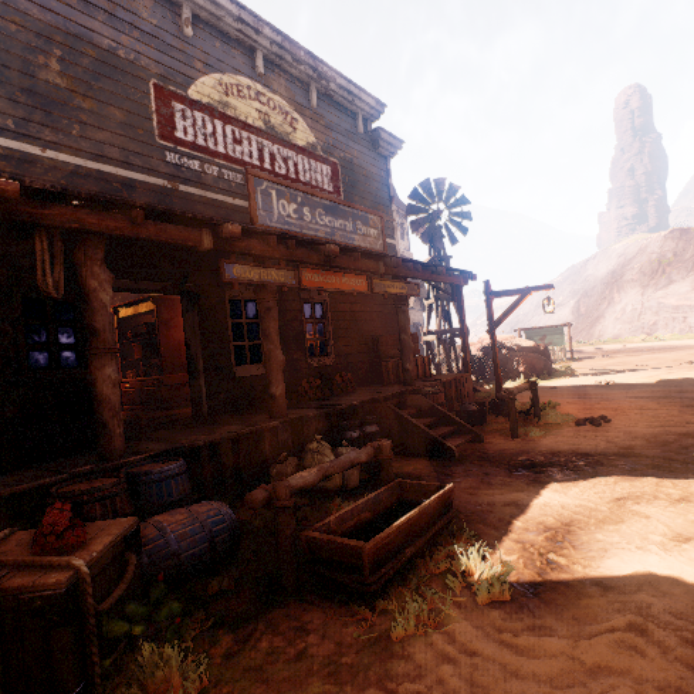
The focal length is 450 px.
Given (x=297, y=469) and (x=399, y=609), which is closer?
(x=399, y=609)

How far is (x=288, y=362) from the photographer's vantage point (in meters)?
9.70

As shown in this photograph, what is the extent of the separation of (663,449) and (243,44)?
1079 cm

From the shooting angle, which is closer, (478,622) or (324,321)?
(478,622)

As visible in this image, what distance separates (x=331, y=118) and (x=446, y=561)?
36.1 feet

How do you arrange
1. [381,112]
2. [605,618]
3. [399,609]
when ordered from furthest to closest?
[381,112] > [399,609] > [605,618]

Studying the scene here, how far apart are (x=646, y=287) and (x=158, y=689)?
58.6 metres

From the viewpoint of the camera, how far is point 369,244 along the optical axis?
892 centimetres

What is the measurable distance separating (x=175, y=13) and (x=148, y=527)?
8750mm

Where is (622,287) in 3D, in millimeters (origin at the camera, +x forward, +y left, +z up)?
(53077, -33288, 7212)

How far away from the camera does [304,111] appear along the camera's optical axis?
10.8m

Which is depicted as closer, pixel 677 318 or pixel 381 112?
pixel 381 112

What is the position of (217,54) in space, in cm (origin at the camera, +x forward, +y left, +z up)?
(893, 247, 566)

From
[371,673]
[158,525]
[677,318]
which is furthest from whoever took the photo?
[677,318]

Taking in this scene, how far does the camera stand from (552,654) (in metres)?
2.65

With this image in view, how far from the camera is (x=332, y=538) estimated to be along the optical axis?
3.51 meters

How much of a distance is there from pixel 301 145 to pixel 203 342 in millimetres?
5444

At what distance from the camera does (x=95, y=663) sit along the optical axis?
107 inches

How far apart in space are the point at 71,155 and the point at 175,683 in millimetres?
6825

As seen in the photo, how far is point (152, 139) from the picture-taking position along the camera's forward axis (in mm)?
7719

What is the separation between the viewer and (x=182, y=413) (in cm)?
948

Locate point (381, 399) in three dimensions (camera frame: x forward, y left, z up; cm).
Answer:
(890, -69, -103)

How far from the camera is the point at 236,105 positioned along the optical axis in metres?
9.19
